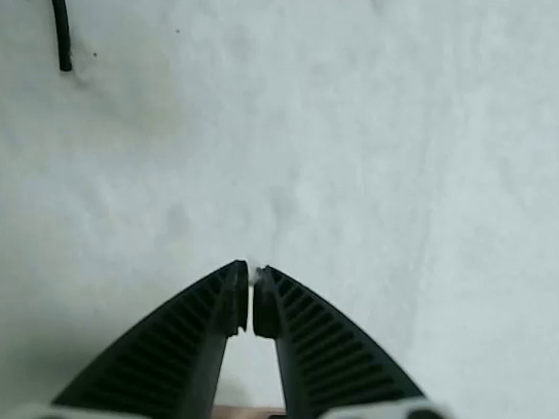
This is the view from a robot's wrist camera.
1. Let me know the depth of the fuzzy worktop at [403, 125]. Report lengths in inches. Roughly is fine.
Approximately 7 inches
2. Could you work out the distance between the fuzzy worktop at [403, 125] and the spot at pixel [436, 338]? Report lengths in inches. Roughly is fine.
Approximately 4 inches
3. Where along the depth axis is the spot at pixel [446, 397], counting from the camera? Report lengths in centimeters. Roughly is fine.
Approximately 22 centimeters
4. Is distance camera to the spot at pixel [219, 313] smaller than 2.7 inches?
Nope
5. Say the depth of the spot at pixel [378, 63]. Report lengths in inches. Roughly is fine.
Approximately 7 inches
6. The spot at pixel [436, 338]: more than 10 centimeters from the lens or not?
Yep
